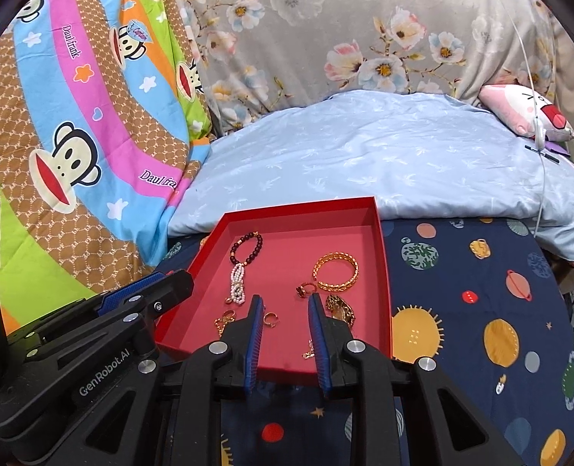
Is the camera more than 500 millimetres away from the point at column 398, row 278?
No
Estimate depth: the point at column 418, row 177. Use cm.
Around 35.6 centimetres.
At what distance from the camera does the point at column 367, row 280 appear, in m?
Estimated at 0.262 metres.
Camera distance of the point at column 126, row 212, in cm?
It's about 43.9 centimetres away.
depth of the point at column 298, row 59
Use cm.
It's 81.1 centimetres away.
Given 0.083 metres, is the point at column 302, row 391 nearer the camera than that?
No
